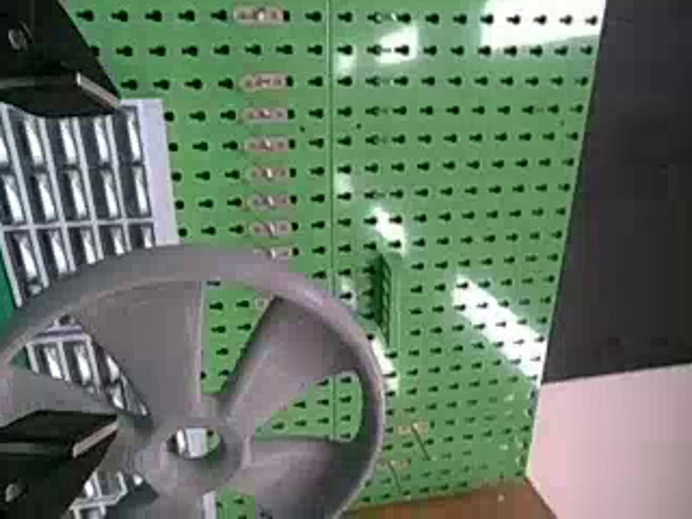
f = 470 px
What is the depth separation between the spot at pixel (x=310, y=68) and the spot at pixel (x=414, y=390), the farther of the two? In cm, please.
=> 27.7
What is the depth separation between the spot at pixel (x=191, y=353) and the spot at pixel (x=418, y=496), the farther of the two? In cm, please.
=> 86.1
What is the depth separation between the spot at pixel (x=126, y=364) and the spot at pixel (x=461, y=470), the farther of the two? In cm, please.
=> 86.9
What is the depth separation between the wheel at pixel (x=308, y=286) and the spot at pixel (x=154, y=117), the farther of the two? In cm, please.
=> 39.1
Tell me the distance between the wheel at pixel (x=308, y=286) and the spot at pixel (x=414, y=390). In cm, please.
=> 82.1
